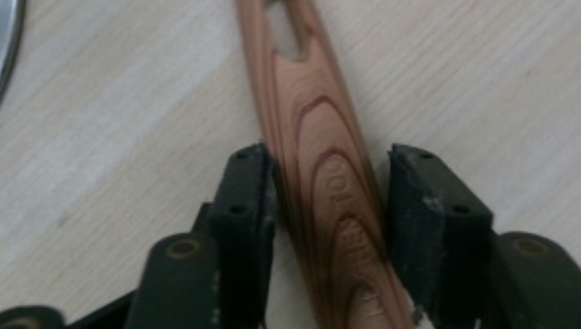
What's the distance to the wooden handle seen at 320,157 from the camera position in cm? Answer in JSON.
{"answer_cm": 9.8}
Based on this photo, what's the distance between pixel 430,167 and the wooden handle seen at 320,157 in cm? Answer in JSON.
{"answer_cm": 2.5}
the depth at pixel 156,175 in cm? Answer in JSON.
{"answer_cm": 11.5}
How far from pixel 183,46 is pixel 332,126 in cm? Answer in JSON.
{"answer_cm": 4.5}
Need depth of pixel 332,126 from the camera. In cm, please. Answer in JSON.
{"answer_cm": 10.4}
